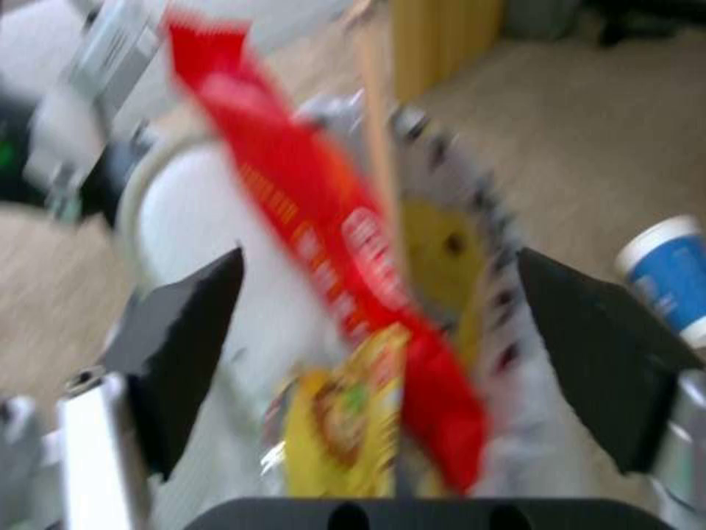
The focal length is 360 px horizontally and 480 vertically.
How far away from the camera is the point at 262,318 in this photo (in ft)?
0.60

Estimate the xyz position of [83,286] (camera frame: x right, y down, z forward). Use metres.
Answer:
(-0.557, 0.036, 0.730)

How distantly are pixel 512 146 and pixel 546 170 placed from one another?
0.276ft

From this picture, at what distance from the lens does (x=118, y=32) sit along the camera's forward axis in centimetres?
22.7

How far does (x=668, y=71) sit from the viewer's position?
0.79 metres

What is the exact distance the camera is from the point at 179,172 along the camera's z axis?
16.4 centimetres

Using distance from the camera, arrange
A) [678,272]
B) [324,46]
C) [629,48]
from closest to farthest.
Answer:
[678,272] < [629,48] < [324,46]

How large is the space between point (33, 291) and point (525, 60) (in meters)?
1.22

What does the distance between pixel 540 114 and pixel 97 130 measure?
2.683 feet

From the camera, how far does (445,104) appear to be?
87.4cm

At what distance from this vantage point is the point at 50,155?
0.23m

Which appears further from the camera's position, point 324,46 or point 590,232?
point 324,46

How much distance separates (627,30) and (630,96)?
0.730 feet

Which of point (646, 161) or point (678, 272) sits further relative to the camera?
point (646, 161)

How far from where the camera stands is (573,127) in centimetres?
73.6

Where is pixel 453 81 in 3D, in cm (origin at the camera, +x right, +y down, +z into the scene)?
(26.1, -35.6, 92.7)

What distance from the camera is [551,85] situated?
2.748 ft

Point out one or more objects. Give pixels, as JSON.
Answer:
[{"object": "red wrapper", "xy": [346, 250]}]
